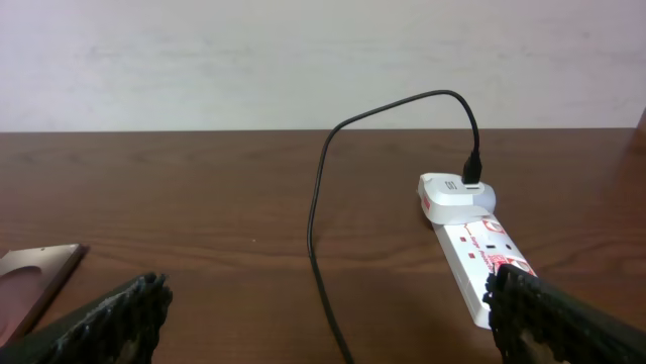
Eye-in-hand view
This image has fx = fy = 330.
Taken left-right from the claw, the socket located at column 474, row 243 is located fifteen centimetres right.
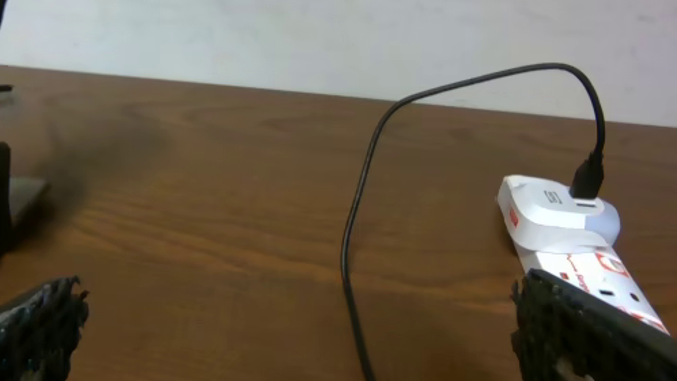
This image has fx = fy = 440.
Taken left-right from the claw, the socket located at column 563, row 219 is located nineteen centimetres right.
